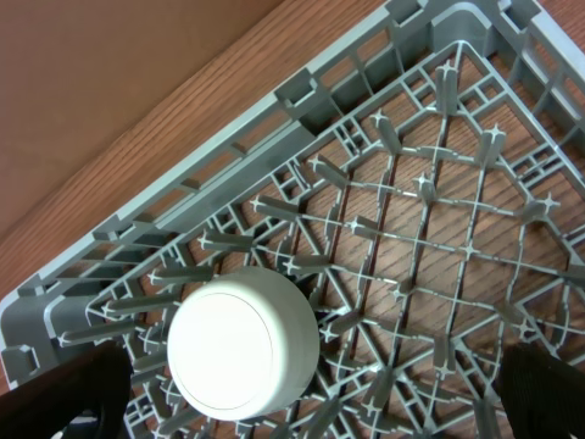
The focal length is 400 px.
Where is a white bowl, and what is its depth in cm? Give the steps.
Pixel: (243, 342)
Edge pixels: (171, 373), (314, 318)
Size in the image = sqrt((314 - 171)**2 + (373 - 318)**2) = 153 px
Real size ~ 11.2 cm
Depth = focal length * real size / size in the image = 400 * 11.2 / 153 = 29.3 cm
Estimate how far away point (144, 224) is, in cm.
34.0
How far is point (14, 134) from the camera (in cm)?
38.2
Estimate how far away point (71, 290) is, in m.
0.381
